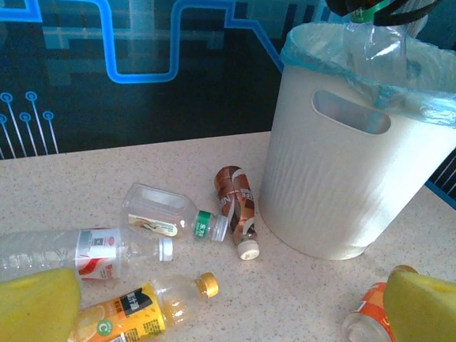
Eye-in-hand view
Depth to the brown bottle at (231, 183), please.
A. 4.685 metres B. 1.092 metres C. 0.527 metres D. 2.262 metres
C.

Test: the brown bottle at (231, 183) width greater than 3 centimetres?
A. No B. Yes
B.

